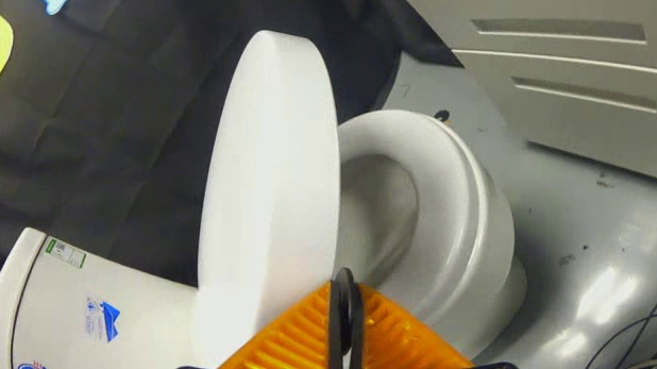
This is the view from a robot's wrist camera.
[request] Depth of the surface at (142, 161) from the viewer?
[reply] Close to 100.7 centimetres.
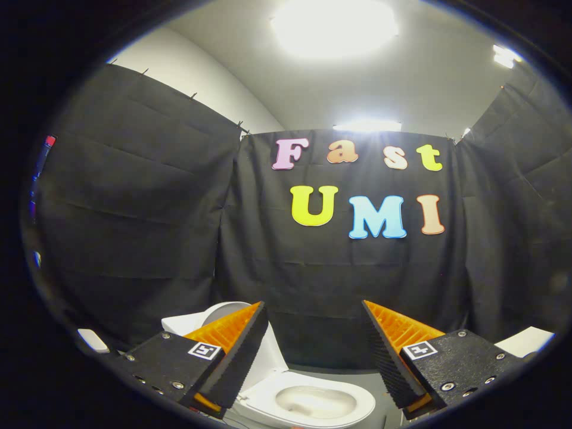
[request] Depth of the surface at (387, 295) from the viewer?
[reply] Close to 96.5 centimetres.
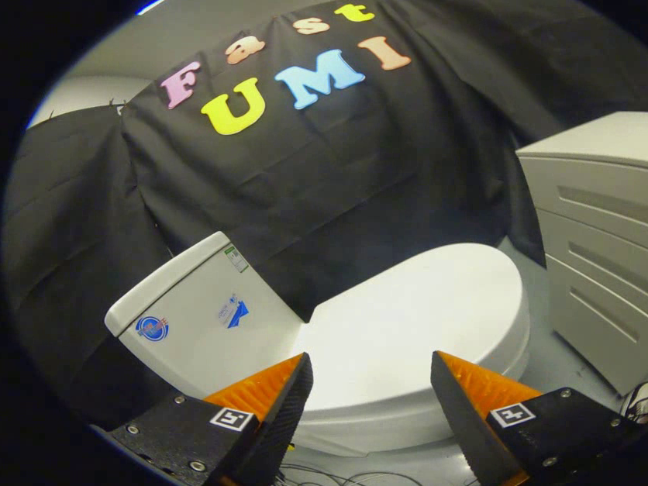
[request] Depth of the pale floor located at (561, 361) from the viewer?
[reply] Close to 38.3 centimetres.
